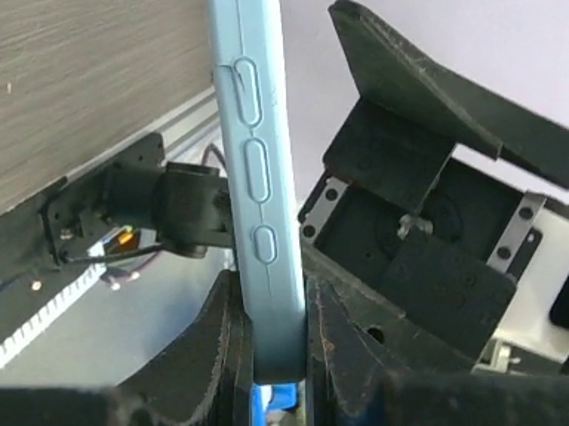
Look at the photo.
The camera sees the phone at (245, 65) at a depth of 10.1 cm.
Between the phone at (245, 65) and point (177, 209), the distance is 45.0 cm.
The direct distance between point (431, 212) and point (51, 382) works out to 23.8 cm.
